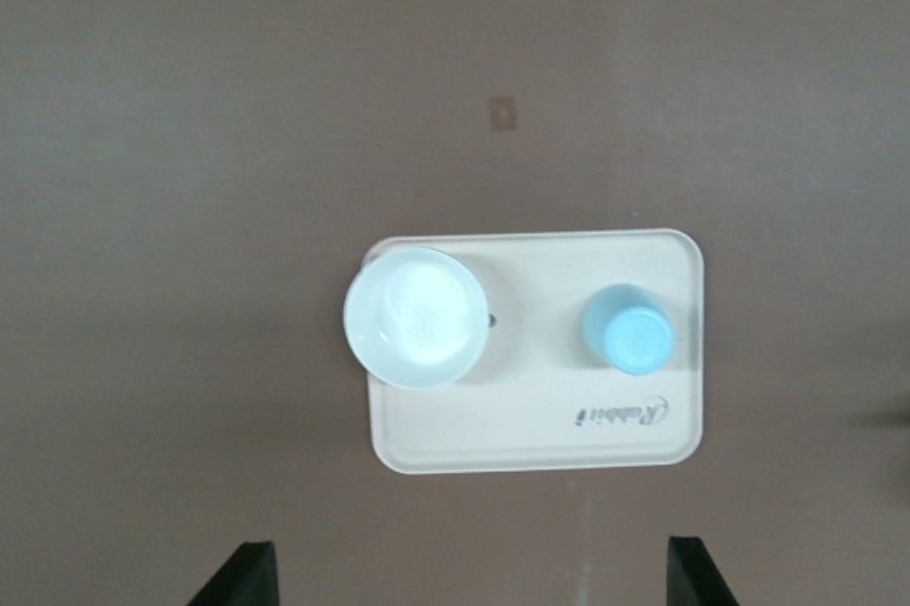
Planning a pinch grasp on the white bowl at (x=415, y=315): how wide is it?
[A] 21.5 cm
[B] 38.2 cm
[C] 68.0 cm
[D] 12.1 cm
[D]
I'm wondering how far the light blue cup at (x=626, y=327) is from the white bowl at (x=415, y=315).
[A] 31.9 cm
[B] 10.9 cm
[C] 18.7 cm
[C]
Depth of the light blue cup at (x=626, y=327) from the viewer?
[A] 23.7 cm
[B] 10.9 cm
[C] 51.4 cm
[C]
